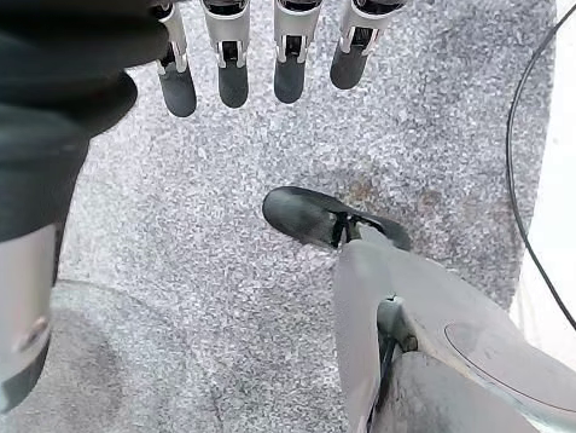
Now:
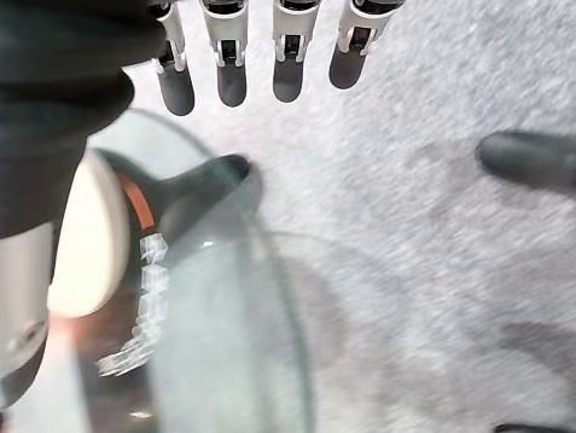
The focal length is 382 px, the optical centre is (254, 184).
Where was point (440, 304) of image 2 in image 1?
[219, 359]
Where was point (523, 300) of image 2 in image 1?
[289, 353]
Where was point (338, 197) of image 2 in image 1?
[132, 241]
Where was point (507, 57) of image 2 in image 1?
[295, 118]
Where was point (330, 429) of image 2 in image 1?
out of view
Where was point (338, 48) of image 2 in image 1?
on the gripper
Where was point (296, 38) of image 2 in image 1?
on the gripper
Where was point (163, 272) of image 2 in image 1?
out of view
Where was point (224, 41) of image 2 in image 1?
on the gripper
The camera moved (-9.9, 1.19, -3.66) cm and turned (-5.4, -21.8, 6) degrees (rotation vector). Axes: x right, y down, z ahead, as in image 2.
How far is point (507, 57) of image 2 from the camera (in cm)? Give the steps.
Same point in image 1: (295, 118)
Lens distortion: small
Corrected for the turn = (295, 118) rotated by (5.4, 21.8, -6) degrees = (448, 56)
Parallax in x = 448 - 507 = -59 px
Pixels from centre = 448 - 254 = 194 px
Depth = (focal length · move right - pixels from centre · move ahead) / parallax = (382 · (-9.9) - 194 · (-3.66)) / (-59) = (-3781.8 - (-710.04)) / (-59) = -3071.76 / (-59) = 52.1 cm
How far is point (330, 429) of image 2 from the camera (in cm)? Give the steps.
Same point in image 1: out of view, so can't triangulate
Depth by eye ≈ 73.8 cm
